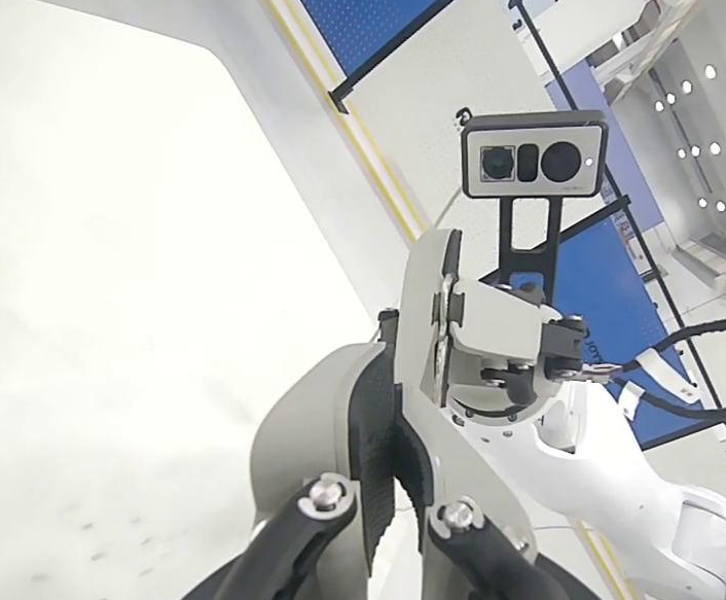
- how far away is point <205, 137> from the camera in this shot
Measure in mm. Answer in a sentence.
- From the viewpoint of this photo, point <205, 137> is 556mm away.
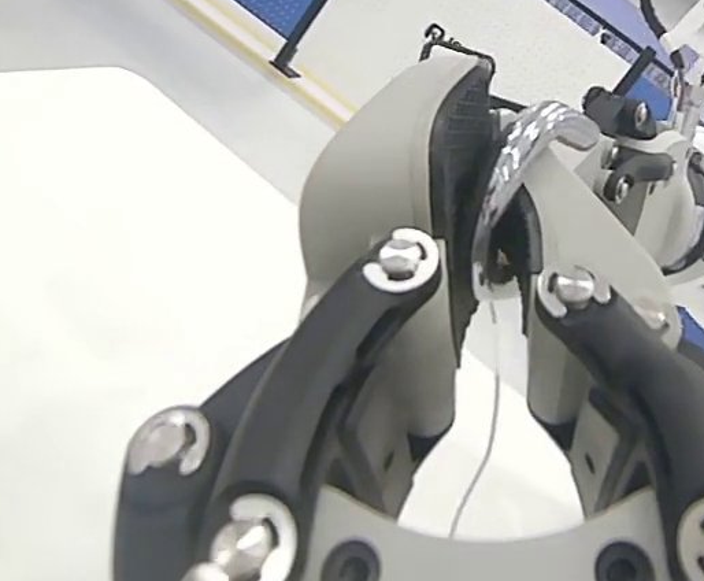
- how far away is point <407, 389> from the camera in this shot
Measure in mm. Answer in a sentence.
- From the viewpoint of this photo, point <407, 389> is 99mm away.
